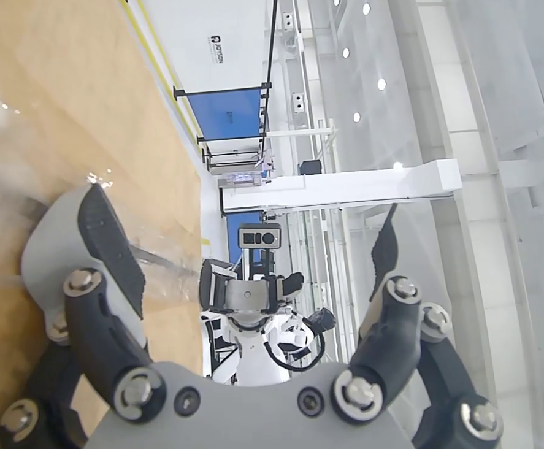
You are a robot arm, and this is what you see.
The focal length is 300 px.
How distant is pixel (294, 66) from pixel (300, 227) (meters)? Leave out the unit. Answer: 4.400
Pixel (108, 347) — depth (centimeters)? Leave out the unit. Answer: 7.2
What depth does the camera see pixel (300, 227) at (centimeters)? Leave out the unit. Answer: 844.4
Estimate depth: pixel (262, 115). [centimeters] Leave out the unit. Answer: 397.3
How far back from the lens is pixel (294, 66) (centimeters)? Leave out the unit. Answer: 746.2
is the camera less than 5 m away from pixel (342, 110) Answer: No
